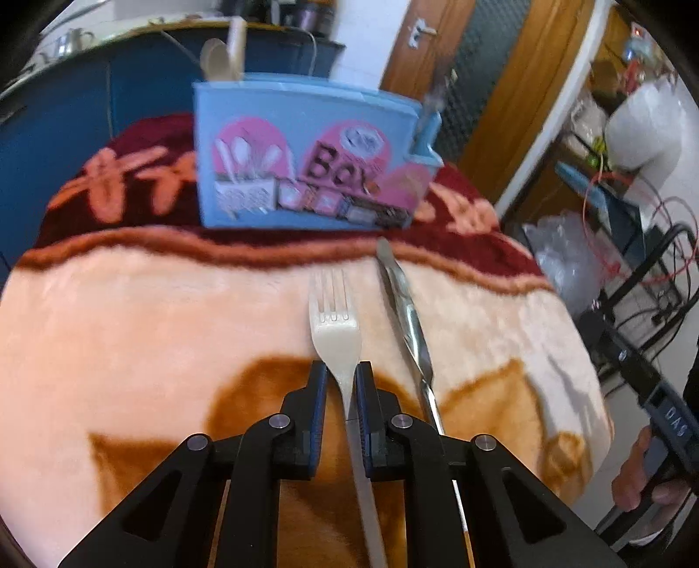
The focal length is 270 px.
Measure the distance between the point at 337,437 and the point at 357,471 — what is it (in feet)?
0.07

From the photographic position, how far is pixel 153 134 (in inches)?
10.14

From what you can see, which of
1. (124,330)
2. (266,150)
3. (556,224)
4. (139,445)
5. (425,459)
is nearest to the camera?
(425,459)

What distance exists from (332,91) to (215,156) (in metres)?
0.08

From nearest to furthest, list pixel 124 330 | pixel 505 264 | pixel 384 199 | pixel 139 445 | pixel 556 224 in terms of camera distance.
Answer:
pixel 139 445
pixel 124 330
pixel 384 199
pixel 505 264
pixel 556 224

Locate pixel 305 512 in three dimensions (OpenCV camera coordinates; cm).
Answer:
(-1.7, 9.5, 9.1)

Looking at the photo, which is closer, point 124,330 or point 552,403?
point 124,330

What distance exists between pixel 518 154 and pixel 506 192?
9.41 inches

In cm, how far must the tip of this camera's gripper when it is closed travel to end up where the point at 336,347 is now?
1.2

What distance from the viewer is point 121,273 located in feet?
0.44

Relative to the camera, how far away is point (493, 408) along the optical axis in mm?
147

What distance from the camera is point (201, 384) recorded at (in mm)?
116

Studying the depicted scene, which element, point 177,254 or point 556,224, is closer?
point 177,254

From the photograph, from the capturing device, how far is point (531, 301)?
0.23m

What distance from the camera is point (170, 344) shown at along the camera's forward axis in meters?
0.12

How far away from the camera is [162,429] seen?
96 millimetres

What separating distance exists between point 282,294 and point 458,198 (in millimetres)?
278

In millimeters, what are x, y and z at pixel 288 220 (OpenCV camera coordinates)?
(-41, -59, 195)

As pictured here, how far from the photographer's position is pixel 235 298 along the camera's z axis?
0.488 ft

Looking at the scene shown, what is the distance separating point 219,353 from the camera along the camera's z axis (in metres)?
0.13

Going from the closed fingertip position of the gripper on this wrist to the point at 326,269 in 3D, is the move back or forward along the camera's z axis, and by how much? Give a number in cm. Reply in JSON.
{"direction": "forward", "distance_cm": 4.8}

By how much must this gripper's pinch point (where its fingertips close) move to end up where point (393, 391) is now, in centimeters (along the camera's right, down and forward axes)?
(2.8, 1.6, 1.0)

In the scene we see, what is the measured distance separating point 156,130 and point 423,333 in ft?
1.42

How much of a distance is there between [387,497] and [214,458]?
0.283ft

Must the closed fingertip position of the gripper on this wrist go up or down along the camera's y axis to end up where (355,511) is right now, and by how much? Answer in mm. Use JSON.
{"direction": "down", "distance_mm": 63}

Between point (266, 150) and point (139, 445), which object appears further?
point (266, 150)

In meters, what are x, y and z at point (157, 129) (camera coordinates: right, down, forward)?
(-0.275, -0.251, 0.269)
